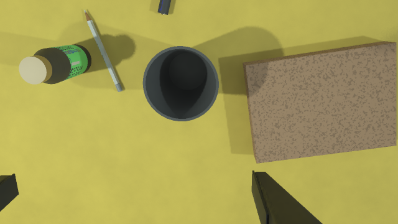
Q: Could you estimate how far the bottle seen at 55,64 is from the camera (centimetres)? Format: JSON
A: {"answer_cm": 36.2}
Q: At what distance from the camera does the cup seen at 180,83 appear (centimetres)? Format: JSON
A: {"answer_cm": 45.6}
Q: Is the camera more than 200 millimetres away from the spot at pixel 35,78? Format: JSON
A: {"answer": true}
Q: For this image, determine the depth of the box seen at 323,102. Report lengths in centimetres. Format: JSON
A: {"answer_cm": 42.7}
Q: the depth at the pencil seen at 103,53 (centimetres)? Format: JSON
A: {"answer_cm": 44.6}
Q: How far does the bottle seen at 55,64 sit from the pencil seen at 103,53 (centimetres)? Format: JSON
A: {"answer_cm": 9.3}
